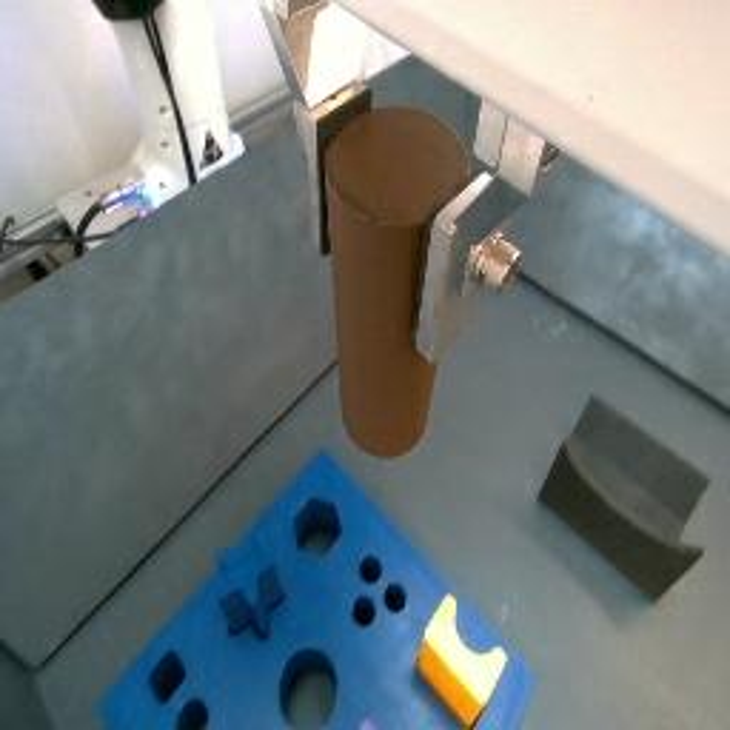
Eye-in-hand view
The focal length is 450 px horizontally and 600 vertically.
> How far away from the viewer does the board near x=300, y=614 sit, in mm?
Around 352 millimeters.
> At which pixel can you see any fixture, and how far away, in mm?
x=628, y=491, 455 millimeters
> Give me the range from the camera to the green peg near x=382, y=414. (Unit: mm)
I can't tell, because I don't see any green peg.
